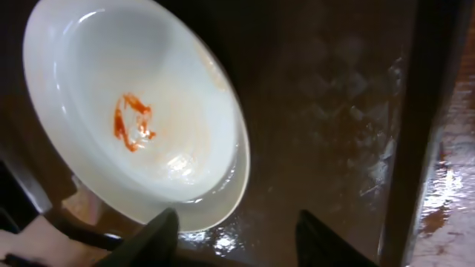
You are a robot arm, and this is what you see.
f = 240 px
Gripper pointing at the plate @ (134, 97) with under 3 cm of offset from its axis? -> No
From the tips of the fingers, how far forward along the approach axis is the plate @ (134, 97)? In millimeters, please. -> 99 mm from the fingertips.
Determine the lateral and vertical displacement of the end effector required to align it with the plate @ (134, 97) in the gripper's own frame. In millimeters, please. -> It's 75 mm to the left and 21 mm up in the gripper's frame.
